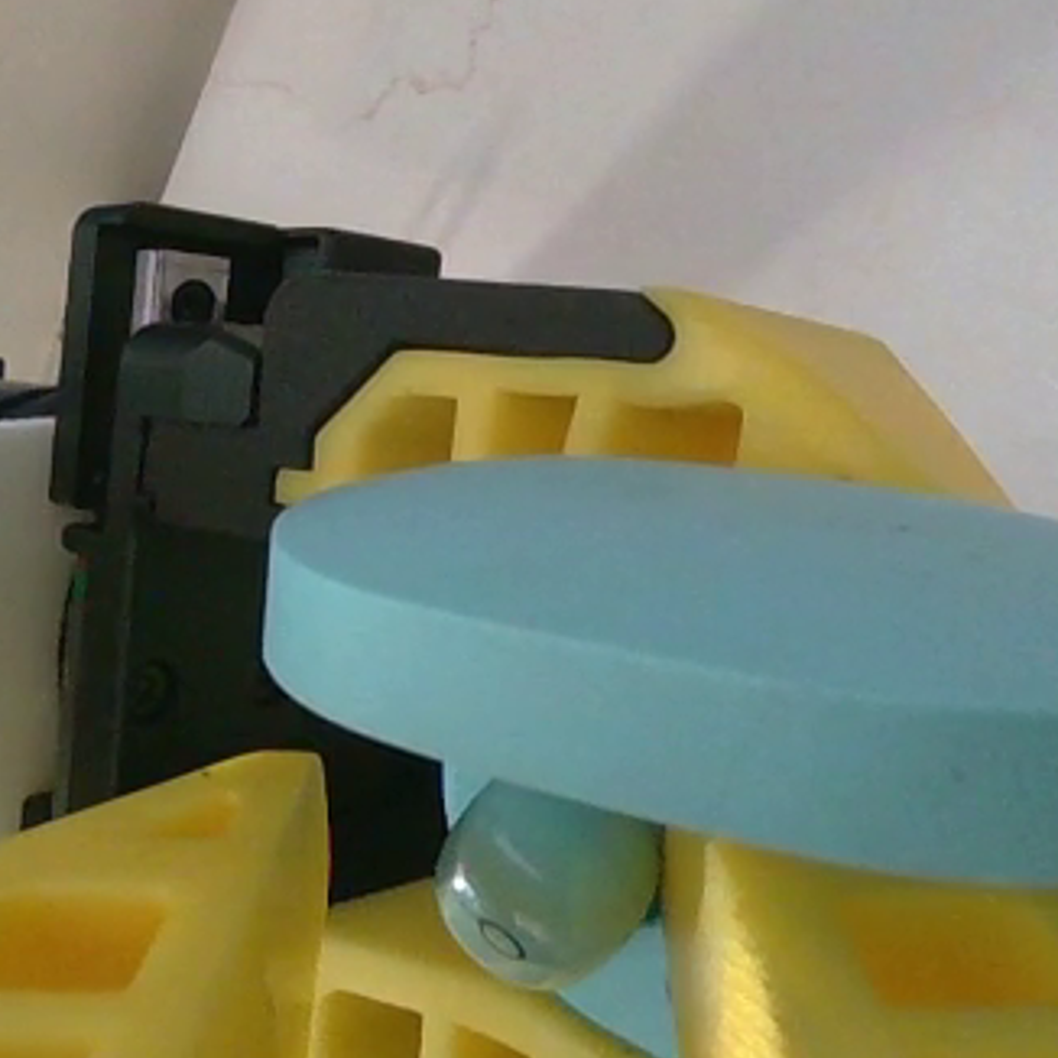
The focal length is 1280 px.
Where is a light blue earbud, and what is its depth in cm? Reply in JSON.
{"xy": [543, 877], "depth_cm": 8.8}
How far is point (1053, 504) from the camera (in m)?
0.354
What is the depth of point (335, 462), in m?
0.116
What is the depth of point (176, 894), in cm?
6.9
